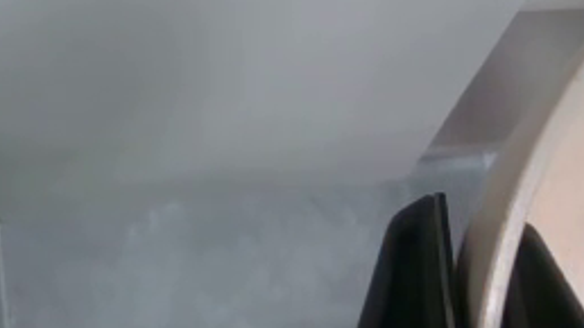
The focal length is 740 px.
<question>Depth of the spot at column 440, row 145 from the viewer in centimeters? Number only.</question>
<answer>77.6</answer>
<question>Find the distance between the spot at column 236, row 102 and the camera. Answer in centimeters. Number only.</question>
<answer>54.8</answer>
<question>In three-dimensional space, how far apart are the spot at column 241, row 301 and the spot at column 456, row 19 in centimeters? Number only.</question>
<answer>46.1</answer>
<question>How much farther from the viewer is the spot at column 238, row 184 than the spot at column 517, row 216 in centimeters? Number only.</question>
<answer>65.3</answer>
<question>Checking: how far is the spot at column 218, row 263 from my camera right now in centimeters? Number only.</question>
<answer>83.2</answer>
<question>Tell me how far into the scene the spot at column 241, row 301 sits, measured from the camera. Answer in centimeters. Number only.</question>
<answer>82.3</answer>
